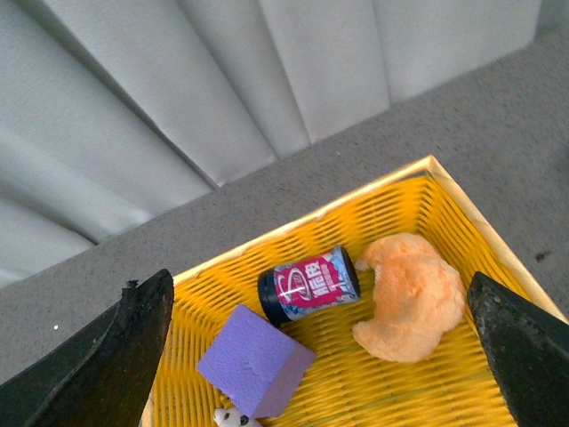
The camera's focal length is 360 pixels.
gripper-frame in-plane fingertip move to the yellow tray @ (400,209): right: 90 mm, down: 78 mm
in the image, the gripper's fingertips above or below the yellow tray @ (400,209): below
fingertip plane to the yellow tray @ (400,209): 188 mm
